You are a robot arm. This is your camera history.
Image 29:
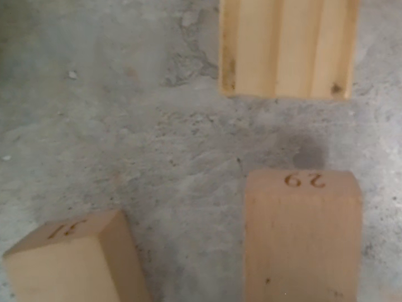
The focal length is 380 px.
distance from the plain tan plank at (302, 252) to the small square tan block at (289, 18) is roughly 1.8 inches
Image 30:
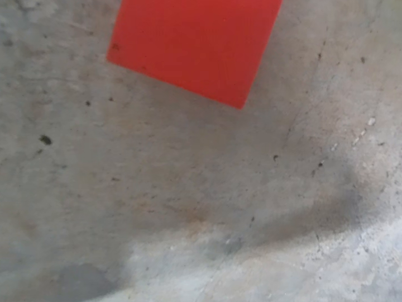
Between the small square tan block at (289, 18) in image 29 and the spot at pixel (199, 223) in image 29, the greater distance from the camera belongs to the spot at pixel (199, 223) in image 29.
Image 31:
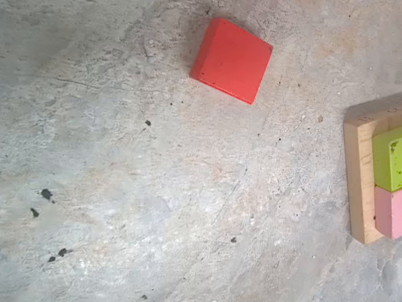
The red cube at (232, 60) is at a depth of 6.9 inches.
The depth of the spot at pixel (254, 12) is 7.4 inches.
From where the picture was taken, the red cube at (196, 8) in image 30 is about 3.0 inches away.
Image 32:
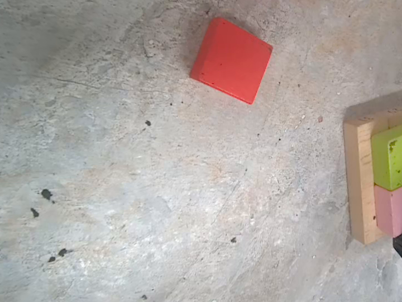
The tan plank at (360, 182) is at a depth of 8.6 inches.
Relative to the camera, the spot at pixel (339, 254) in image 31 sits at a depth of 9.5 inches.
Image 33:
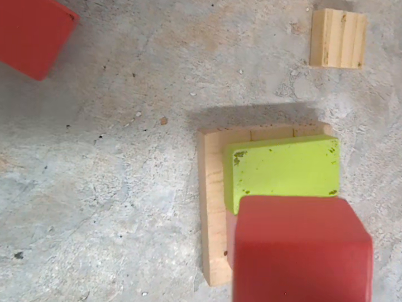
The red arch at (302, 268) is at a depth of 3.0 inches.
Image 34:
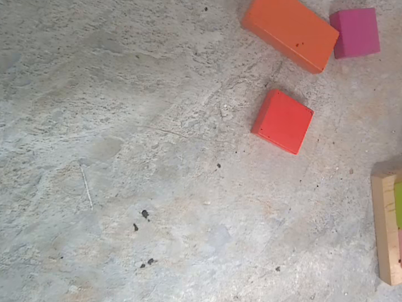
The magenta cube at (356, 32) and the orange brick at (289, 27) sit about 2.0 inches from each other.
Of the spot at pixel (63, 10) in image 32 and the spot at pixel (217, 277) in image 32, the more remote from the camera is the spot at pixel (217, 277) in image 32.
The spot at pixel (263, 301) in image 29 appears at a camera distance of 3.3 inches.
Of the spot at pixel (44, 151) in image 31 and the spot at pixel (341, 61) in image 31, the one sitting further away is the spot at pixel (341, 61) in image 31.
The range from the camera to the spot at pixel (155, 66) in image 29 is 3.9 inches.
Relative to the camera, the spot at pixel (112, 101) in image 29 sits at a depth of 4.1 inches.
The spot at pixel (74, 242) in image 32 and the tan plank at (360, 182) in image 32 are 6.2 inches apart.
